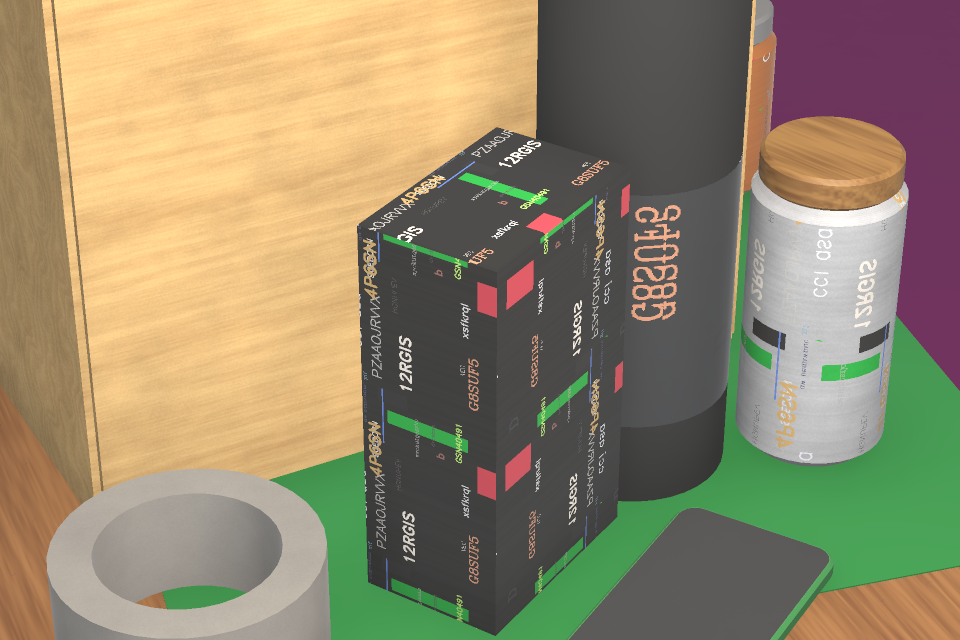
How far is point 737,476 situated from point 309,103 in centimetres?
26.1

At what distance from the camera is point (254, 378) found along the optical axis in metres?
1.049

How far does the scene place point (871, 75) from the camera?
10.595ft

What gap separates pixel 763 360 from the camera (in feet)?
3.497

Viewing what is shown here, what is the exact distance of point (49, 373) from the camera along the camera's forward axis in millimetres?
1055

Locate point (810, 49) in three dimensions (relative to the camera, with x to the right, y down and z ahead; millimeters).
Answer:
(455, -372, 3298)

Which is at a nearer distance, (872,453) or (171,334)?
(171,334)

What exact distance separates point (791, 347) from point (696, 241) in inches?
3.20

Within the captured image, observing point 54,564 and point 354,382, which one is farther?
point 354,382

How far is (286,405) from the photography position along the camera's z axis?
1064 millimetres

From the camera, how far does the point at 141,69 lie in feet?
3.111

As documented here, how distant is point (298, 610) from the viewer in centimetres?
93.4

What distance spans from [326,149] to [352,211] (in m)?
0.035

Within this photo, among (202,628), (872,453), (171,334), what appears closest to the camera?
(202,628)

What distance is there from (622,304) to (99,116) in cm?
22.7

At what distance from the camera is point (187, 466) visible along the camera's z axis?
105.4 cm

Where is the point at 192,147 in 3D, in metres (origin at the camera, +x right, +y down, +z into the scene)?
(-0.117, -0.070, 0.977)

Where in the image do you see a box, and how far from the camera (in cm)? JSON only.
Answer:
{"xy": [492, 374], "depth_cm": 91.8}
